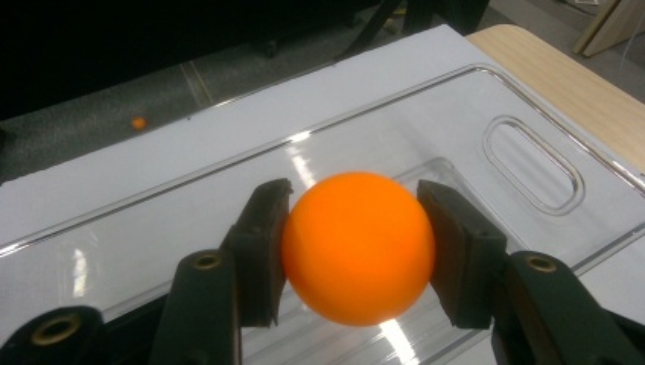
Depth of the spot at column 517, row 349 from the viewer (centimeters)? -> Close to 6.1 centimeters.
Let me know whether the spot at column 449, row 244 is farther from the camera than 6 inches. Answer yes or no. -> No
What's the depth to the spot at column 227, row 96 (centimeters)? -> Somewhere near 120.3 centimeters.
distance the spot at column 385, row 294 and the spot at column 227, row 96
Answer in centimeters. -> I get 123.1 centimeters.
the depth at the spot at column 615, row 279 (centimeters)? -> Estimated at 18.1 centimeters.
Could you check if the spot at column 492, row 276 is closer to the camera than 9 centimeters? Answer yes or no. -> Yes
